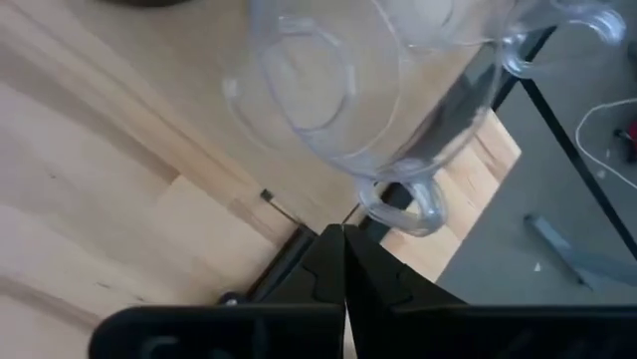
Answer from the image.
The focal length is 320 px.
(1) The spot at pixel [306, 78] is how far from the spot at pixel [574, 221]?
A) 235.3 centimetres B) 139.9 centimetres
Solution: A) 235.3 centimetres
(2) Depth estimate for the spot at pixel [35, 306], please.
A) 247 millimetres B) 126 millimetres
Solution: A) 247 millimetres
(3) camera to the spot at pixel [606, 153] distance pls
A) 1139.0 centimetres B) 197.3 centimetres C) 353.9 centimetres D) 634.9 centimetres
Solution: B) 197.3 centimetres
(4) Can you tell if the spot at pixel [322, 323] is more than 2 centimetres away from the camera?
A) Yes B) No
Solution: A) Yes
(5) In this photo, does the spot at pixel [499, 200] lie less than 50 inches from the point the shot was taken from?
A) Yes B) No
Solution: B) No
